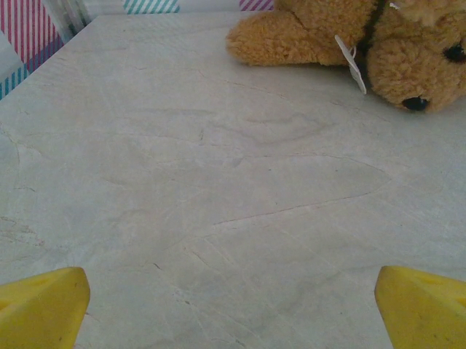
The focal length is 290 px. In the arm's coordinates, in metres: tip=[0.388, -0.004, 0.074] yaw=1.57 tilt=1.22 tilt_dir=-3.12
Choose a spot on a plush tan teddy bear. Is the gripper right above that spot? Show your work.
Plush tan teddy bear: at (413, 59)
Where the gripper would land: (237, 332)
Gap right in the image ~ 0.126 m
Gap up in the image ~ 0.152 m
Image right, in the arm's axes = (cos(yaw), sin(yaw)) = (cos(1.57), sin(1.57)) = (0.001, 1.000)
Image up, in the arm's axes = (-sin(yaw), cos(yaw)) = (-1.000, 0.001)
Move = gap right * image right + gap up * image up = 0.126 * (0.001, 1.000) + 0.152 * (-1.000, 0.001) = (-0.152, 0.126) m
Target = tip + move = (0.388, -0.004) + (-0.152, 0.126) = (0.236, 0.122) m
Length of the move = sqrt((-0.152)**2 + 0.126**2) = 0.197 m
Lined up (within 0.02 m)? 0.197 >= 0.02, so no
